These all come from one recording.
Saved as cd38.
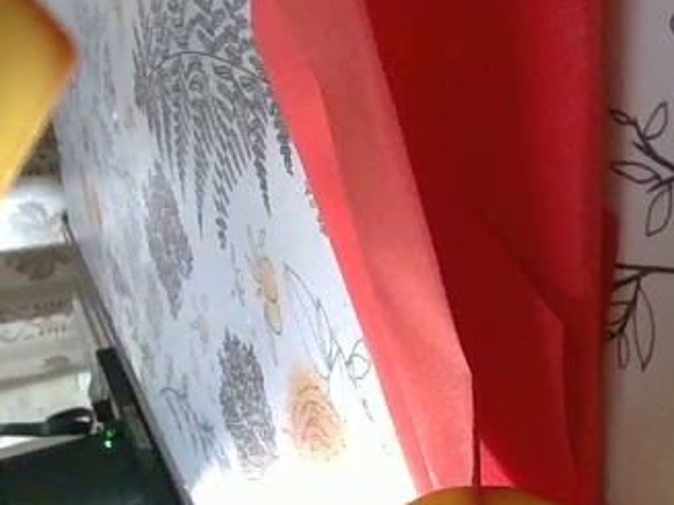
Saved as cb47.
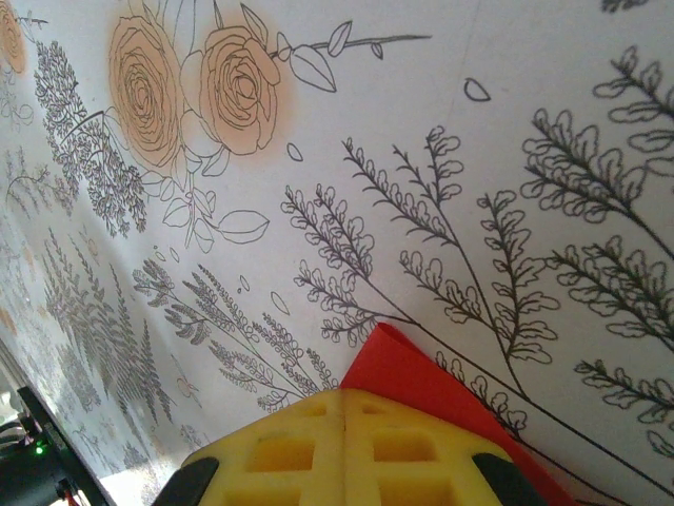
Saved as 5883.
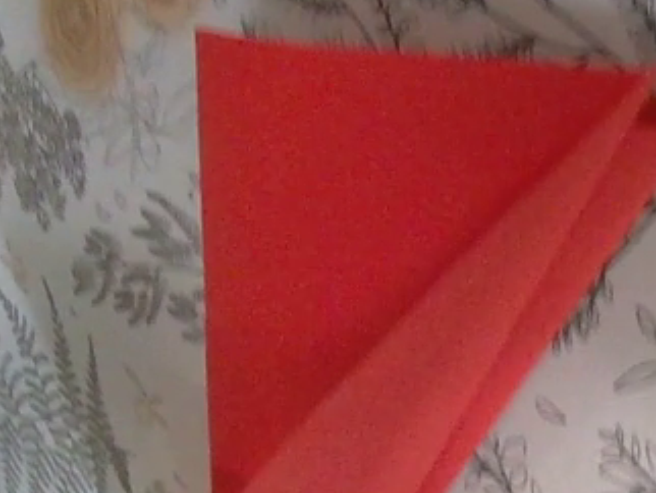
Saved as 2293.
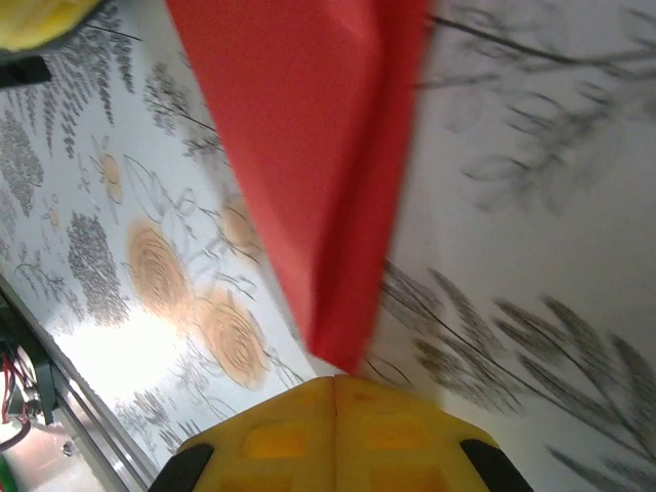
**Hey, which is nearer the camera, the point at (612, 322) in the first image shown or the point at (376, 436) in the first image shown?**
point at (612, 322) in the first image shown

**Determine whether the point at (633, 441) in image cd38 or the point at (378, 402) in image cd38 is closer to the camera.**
point at (633, 441) in image cd38

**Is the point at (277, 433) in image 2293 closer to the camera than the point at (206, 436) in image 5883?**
Yes.

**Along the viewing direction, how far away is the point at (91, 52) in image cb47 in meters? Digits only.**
0.124

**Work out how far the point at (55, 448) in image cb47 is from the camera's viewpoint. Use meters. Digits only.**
0.391

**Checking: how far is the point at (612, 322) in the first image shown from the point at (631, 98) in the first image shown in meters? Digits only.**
0.022

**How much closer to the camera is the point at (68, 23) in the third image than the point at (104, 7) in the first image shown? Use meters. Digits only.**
0.104

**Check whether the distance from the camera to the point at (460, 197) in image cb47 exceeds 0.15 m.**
No.

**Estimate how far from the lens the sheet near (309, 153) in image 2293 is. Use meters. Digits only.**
0.078

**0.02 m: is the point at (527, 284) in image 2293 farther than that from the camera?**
Yes.

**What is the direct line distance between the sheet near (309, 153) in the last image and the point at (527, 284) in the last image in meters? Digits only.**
0.045

